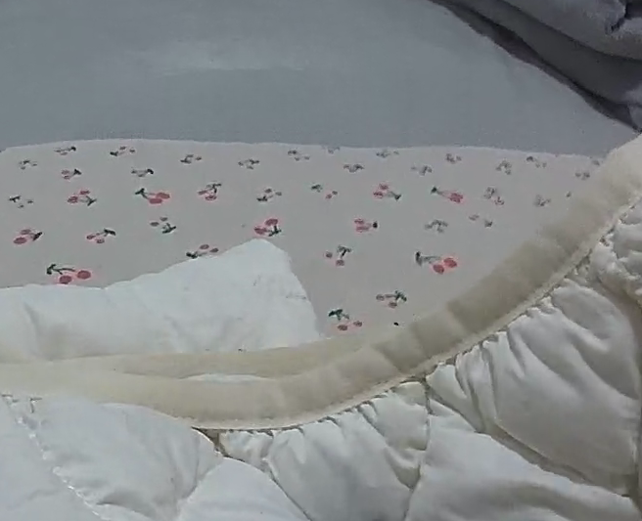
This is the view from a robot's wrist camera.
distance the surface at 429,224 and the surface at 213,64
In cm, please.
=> 30.2 cm
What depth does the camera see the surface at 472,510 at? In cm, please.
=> 12.3 cm
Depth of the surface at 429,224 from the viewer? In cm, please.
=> 29.7 cm
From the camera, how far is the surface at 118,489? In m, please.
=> 0.104 m
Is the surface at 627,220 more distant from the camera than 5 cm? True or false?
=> true
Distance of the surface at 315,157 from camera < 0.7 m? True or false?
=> true
